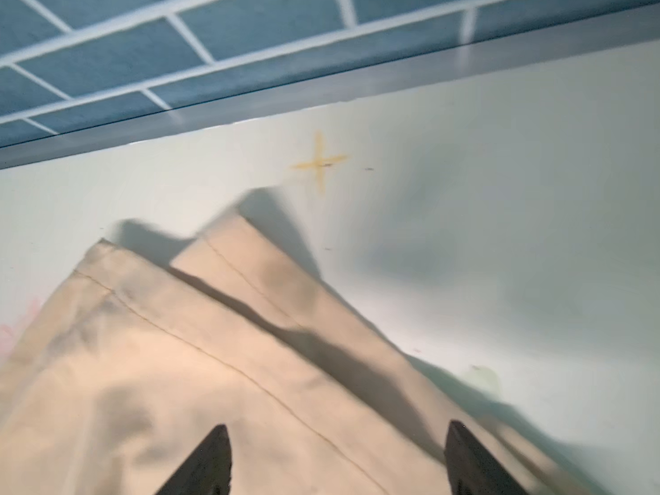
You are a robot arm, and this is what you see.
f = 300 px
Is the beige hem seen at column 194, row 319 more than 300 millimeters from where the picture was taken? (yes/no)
no

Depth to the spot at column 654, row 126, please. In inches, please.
5.4 inches

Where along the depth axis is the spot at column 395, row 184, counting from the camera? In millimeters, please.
165 millimeters

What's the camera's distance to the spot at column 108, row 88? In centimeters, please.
20.7 centimeters

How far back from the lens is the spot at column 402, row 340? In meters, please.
0.149 meters

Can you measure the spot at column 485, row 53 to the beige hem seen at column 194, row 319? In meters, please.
0.208 meters

